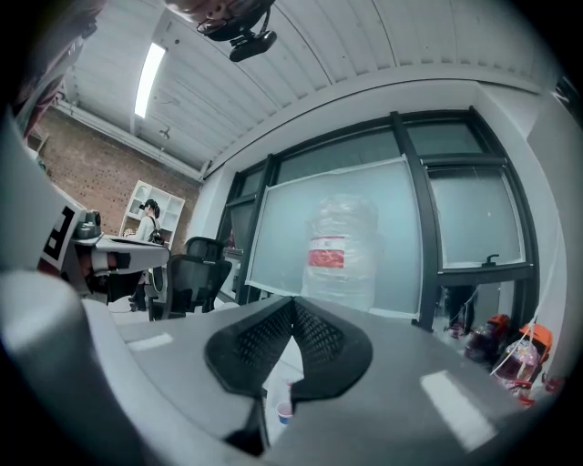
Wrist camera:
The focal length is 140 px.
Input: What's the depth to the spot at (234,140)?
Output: 1940mm
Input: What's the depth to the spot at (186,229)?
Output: 2432mm
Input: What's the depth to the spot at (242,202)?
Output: 1927mm
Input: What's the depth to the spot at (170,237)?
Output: 2098mm
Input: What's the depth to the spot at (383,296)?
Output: 770mm
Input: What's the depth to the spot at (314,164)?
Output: 1546mm
